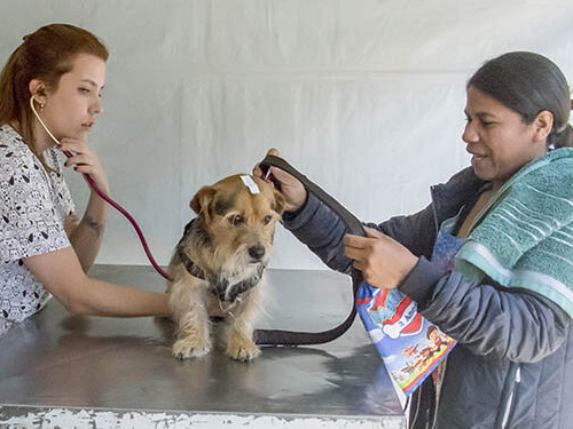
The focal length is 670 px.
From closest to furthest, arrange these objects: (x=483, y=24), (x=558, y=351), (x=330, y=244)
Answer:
(x=558, y=351)
(x=330, y=244)
(x=483, y=24)

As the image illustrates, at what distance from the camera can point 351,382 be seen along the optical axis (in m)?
1.48

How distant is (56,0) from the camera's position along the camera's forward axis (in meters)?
2.67

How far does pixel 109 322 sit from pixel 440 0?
179cm

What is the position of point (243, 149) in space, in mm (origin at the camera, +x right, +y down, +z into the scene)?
(-180, -272, 2783)

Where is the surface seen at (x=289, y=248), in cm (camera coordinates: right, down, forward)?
(1, 15, 288)

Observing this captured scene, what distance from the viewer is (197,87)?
108 inches

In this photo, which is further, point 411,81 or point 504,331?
point 411,81

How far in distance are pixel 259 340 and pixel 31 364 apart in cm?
55

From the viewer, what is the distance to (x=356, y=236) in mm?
1461

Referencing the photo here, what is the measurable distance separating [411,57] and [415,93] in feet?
0.46

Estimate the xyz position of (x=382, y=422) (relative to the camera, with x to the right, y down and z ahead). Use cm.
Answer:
(18, 40, 130)

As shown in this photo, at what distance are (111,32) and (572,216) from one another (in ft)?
6.51

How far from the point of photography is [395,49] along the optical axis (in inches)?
107

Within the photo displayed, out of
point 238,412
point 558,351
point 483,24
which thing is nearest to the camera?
point 238,412

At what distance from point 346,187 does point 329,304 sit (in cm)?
78

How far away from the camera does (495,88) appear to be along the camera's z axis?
1596 millimetres

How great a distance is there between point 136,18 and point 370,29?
3.12 ft

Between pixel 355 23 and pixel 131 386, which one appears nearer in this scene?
pixel 131 386

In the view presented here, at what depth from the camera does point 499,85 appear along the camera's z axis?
5.22 ft

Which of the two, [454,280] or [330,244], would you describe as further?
[330,244]

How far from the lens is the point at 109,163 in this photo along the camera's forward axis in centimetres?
280

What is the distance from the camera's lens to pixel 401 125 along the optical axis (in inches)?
109
